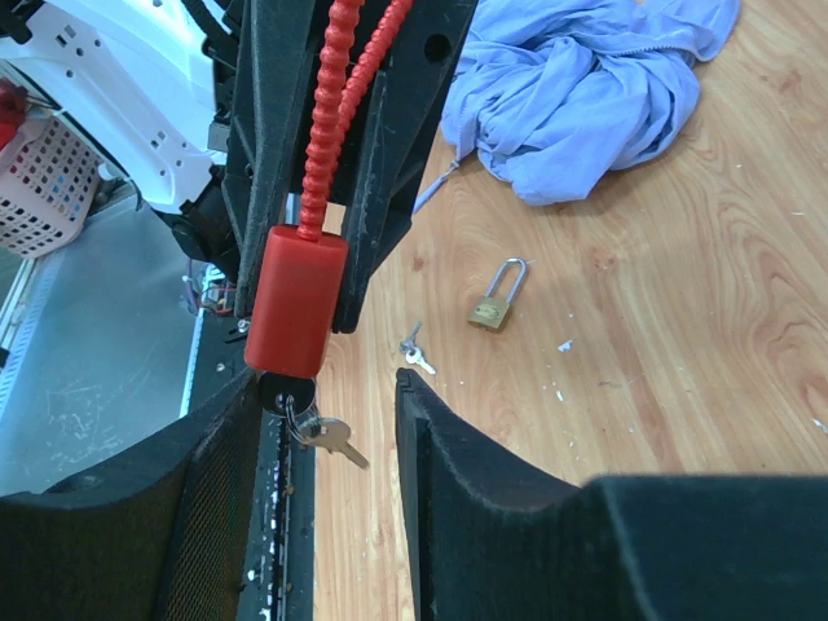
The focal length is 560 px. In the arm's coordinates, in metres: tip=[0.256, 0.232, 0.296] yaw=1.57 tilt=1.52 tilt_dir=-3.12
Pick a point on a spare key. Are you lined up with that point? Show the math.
Spare key: at (331, 437)
Spot straight below the gripper: (332, 380)
Gap right in the image ≈ -0.002 m
Gap up in the image ≈ -0.014 m
Image right, in the arm's axes = (cos(yaw), sin(yaw)) = (cos(1.57), sin(1.57)) = (0.001, 1.000)
Image up, in the arm's axes = (-sin(yaw), cos(yaw)) = (-1.000, 0.001)
Move = gap right * image right + gap up * image up = -0.002 * (0.001, 1.000) + (-0.014) * (-1.000, 0.001) = (0.014, -0.002) m
New position = tip + move = (0.256, 0.232) + (0.014, -0.002) = (0.270, 0.230) m
Distance to move = sqrt(0.014^2 + (-0.002)^2) = 0.014 m
Lined up (within 0.02 m)? 0.014 < 0.02, so yes
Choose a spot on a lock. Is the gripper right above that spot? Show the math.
Lock: at (296, 298)
Spot straight below the gripper: (332, 380)
Gap right in the image ≈ 0.009 m (measured parallel to the ground, though from here the point appears left of the landing spot)
Gap up in the image ≈ 0.001 m
Image right, in the arm's axes = (cos(yaw), sin(yaw)) = (cos(1.57), sin(1.57)) = (0.001, 1.000)
Image up, in the arm's axes = (-sin(yaw), cos(yaw)) = (-1.000, 0.001)
Move = gap right * image right + gap up * image up = 0.009 * (0.001, 1.000) + 0.001 * (-1.000, 0.001) = (-0.001, 0.009) m
New position = tip + move = (0.256, 0.232) + (-0.001, 0.009) = (0.255, 0.241) m
Distance to move = sqrt((-0.001)^2 + 0.009^2) = 0.009 m
Lined up (within 0.02 m)? 0.009 < 0.02, so yes
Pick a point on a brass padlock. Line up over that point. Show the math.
Brass padlock: at (489, 300)
Spot straight below the gripper: (332, 380)
Gap right in the image ≈ 0.004 m
Gap up in the image ≈ 0.222 m
Image right, in the arm's axes = (cos(yaw), sin(yaw)) = (cos(1.57), sin(1.57)) = (0.001, 1.000)
Image up, in the arm's axes = (-sin(yaw), cos(yaw)) = (-1.000, 0.001)
Move = gap right * image right + gap up * image up = 0.004 * (0.001, 1.000) + 0.222 * (-1.000, 0.001) = (-0.222, 0.004) m
New position = tip + move = (0.256, 0.232) + (-0.222, 0.004) = (0.034, 0.236) m
Distance to move = sqrt((-0.222)^2 + 0.004^2) = 0.222 m
Lined up to begin with (within 0.02 m)? 0.222 >= 0.02, so no
